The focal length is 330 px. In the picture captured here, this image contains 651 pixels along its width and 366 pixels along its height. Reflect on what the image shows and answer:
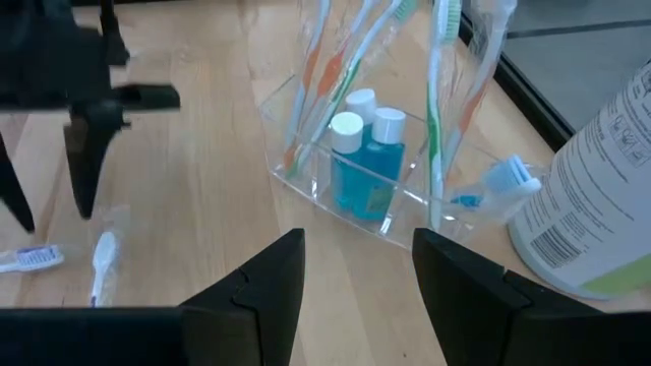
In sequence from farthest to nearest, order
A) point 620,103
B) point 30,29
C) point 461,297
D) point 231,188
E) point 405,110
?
point 405,110 → point 231,188 → point 620,103 → point 30,29 → point 461,297

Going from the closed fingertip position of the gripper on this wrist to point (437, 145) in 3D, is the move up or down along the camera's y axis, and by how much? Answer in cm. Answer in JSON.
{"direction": "up", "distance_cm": 4.4}

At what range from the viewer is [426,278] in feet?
0.308

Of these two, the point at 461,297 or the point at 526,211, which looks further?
the point at 526,211

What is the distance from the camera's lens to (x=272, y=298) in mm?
67

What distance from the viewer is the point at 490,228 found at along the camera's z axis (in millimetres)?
291

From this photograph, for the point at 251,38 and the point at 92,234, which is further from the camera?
the point at 251,38

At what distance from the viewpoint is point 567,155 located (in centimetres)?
22.7

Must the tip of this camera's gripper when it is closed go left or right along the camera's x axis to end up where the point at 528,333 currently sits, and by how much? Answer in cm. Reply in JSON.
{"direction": "right", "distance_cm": 2.3}

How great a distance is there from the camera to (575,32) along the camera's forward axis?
83.36 inches

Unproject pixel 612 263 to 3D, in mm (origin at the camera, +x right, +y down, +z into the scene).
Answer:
(187, 52, 213)

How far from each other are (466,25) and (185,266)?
46.1cm

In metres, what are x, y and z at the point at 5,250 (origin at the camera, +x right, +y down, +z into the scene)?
(-0.254, 0.052, 0.258)

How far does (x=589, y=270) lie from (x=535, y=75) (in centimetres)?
200.5

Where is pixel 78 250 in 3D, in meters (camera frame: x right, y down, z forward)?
(-0.199, 0.053, 0.261)

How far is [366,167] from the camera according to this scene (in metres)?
0.237

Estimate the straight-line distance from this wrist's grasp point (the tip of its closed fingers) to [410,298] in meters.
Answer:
0.168

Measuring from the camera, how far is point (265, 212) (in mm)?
289

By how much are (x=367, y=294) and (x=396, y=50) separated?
0.331 meters

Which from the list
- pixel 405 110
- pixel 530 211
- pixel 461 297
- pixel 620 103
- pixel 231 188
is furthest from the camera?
pixel 405 110

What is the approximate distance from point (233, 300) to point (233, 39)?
448mm

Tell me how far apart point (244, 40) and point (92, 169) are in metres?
0.281

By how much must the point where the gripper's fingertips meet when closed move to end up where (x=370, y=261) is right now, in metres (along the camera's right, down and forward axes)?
(0.025, 0.044, 0.159)

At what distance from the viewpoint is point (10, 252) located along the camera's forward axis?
25.7 centimetres

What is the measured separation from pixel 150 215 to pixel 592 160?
32.9cm

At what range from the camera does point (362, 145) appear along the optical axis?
233 mm

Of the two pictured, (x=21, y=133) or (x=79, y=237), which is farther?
(x=21, y=133)
